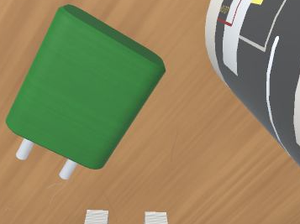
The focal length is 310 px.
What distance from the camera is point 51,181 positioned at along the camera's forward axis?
0.14m

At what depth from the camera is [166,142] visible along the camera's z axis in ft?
0.44

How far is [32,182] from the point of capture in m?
0.14

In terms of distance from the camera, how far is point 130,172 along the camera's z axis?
0.14m

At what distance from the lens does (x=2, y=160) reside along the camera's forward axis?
13.4 cm

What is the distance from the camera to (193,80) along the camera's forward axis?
0.12 m

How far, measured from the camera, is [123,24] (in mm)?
113
